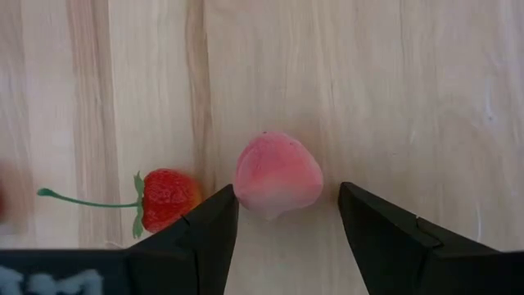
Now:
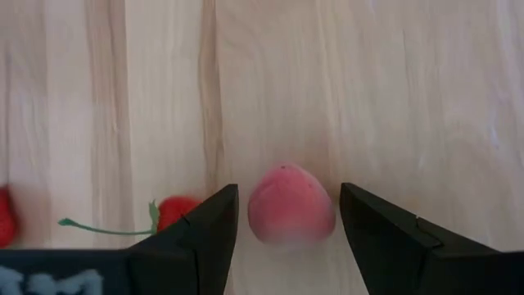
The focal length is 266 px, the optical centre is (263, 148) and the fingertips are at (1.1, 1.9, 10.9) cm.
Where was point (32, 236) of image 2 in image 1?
[16, 214]
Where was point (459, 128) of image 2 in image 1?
[453, 100]
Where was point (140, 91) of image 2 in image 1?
[124, 60]
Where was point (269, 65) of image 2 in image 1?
[260, 33]
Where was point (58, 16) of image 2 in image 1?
out of view
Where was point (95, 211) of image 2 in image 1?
[79, 185]
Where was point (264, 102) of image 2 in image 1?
[254, 72]
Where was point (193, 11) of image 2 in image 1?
out of view
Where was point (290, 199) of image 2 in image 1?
[276, 164]
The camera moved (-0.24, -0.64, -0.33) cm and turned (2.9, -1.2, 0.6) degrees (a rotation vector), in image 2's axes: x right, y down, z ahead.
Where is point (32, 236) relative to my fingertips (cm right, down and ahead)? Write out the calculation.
Same point in image 1: (16, 214)
Lens distortion: small
With the camera's turn undone = (16, 214) rotated by (-2.9, 1.2, -0.6) degrees = (24, 230)
Disparity in x = 24 − 32 = -8 px, too small to triangulate
Estimated depth ≈ 13.7 cm
Right of the camera ≈ -12.1 cm
Down from the camera ≈ 4.6 cm
From the fingertips = (right, down, depth) − fingertips = (-12.1, 4.6, 13.7) − (1.1, 1.9, 10.9) = (-13.2, 2.7, 2.8) cm
Between the fingers? no
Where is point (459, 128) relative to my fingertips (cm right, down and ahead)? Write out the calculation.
Same point in image 1: (453, 100)
Lens distortion: small
With the camera's turn undone = (453, 100) rotated by (-2.9, 1.2, -0.6) degrees = (460, 111)
Disparity in y = 111 − 128 = -17 px
Pixels from centre = 111 − 148 = -37 px
Depth = (focal length × move down − pixels from centre × move ahead) ÷ disparity = (266 × (-0.64) − (-37) × (-0.33)) ÷ (-17) = (-170.24 − 12.21) ÷ (-17) = -182.45 ÷ (-17) = 10.7 cm
Right of the camera = (x − centre x) × depth ÷ focal length = (459 − 263) × 10.7 ÷ 266 = 7.9 cm
Down from the camera = (y − centre y) × depth ÷ focal length = (128 − 148) × 10.7 ÷ 266 = -0.8 cm
From the fingertips = (right, down, depth) − fingertips = (7.9, -0.8, 10.7) − (1.1, 1.9, 10.9) = (6.8, -2.7, -0.2) cm
Between the fingers? no
